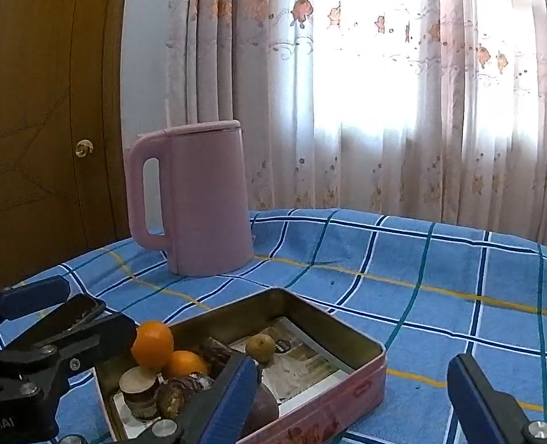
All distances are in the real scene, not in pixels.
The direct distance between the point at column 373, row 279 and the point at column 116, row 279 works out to 375 millimeters.
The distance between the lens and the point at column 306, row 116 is 1139 millimeters.
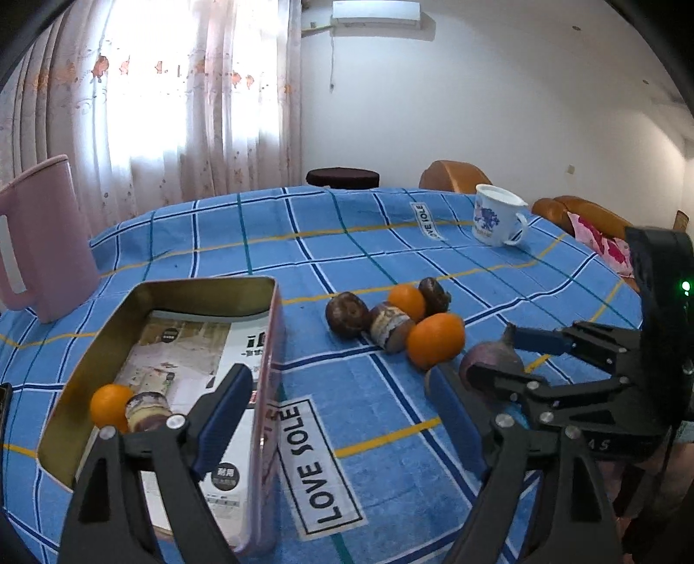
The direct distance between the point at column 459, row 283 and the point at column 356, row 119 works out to 2400 millimeters.
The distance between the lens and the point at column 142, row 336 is 202 millimeters.
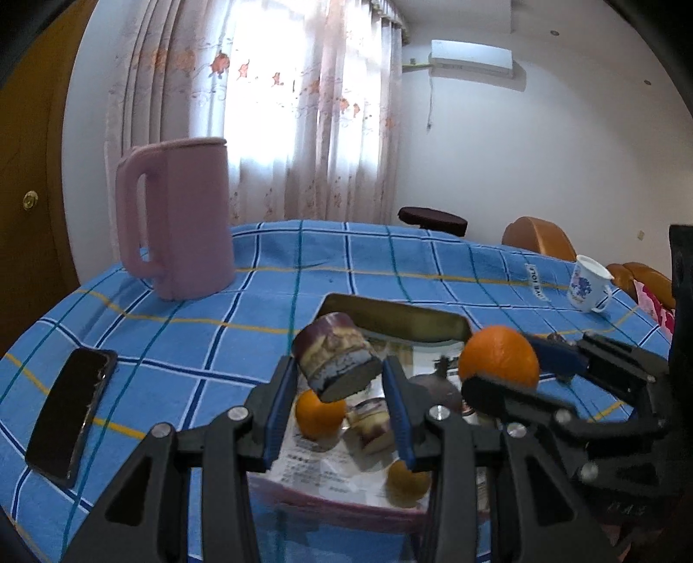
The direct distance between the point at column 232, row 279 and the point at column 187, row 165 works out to 182 millimeters.
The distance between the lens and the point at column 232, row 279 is 376 millimeters.
